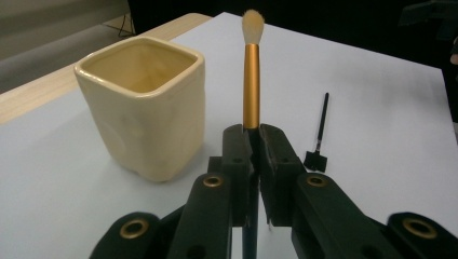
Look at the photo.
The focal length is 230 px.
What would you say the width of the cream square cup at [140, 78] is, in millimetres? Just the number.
98
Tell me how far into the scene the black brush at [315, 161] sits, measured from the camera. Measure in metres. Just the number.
0.264
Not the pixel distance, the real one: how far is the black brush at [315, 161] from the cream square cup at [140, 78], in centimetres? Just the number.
20.9
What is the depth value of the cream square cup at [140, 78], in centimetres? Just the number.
23.6
